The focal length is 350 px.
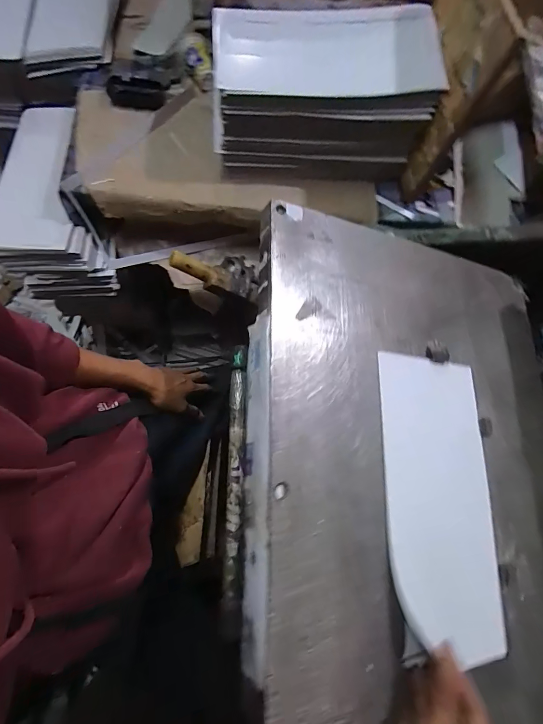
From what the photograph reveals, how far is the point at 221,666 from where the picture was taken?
1.681ft

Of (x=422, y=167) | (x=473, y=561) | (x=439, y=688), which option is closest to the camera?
(x=439, y=688)

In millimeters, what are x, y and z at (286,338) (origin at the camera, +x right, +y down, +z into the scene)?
(18, -28, 407)

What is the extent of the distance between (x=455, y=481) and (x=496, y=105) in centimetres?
78.3

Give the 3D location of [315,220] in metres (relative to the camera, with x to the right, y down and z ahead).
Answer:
(0.060, -0.192, 0.463)

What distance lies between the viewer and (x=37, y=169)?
2.841 feet

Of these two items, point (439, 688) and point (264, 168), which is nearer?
point (439, 688)

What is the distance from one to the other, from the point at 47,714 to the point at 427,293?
0.754 meters

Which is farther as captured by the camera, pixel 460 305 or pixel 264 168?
pixel 264 168

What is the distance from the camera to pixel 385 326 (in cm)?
47.7

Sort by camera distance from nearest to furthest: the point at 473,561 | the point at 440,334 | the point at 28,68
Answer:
1. the point at 473,561
2. the point at 440,334
3. the point at 28,68

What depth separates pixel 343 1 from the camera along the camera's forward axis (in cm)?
57.4

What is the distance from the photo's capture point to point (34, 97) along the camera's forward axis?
0.761 metres

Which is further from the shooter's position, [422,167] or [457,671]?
[422,167]

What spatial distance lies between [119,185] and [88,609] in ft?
2.222

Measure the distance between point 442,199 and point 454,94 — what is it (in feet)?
0.651

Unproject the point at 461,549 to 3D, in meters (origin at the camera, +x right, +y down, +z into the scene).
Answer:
(0.231, 0.227, 0.434)

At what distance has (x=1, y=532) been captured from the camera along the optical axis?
0.902 ft

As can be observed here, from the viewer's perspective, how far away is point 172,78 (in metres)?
0.731

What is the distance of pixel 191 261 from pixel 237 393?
264mm

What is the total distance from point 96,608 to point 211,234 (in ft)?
2.159

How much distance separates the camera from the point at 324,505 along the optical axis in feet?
1.245

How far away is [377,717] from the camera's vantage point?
363 mm
